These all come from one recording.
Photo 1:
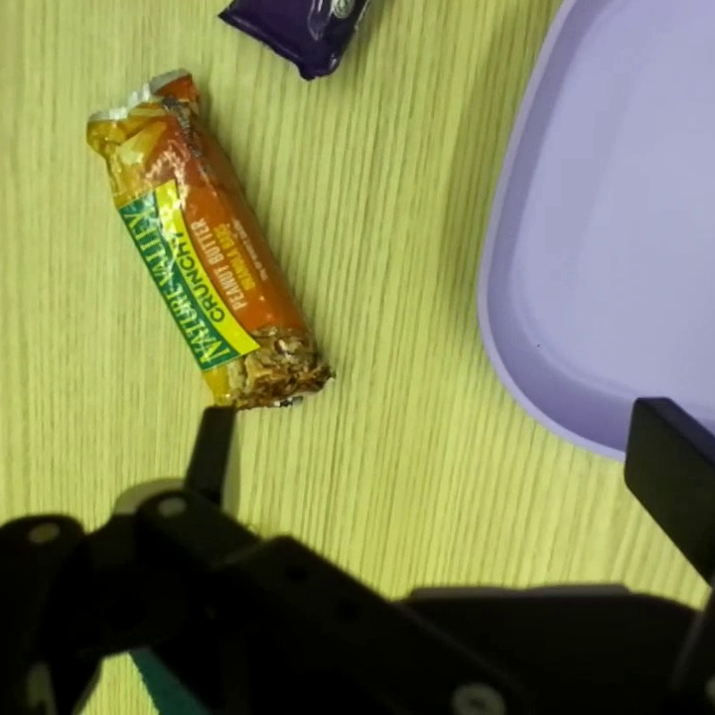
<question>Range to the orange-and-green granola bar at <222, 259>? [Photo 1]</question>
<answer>10.0 inches.</answer>
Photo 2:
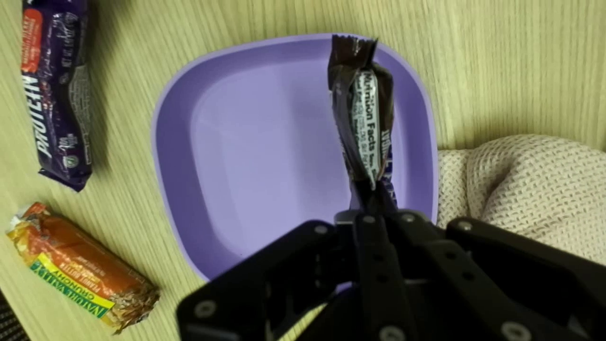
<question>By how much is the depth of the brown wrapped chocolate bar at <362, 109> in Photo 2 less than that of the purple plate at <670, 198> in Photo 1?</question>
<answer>4.2 inches.</answer>
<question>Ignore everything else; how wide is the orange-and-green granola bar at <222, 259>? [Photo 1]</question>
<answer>1.7 inches.</answer>
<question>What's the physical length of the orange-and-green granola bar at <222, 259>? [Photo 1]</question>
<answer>4.8 inches.</answer>
